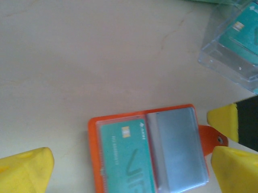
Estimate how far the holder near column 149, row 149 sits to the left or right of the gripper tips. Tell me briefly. Estimate: 20 mm to the right.
